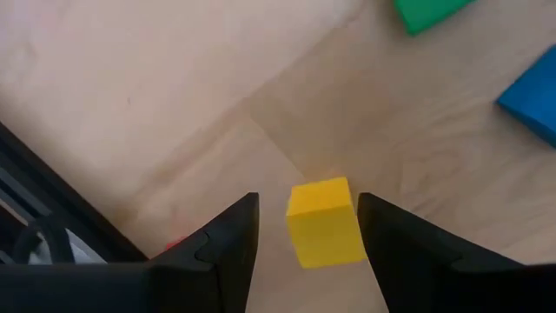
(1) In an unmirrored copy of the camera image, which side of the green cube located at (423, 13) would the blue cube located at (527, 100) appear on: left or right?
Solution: right
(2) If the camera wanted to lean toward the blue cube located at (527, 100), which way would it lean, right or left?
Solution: right
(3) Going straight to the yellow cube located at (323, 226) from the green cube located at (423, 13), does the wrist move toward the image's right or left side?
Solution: left
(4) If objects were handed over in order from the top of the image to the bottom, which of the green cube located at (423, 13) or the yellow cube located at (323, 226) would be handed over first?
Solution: the green cube
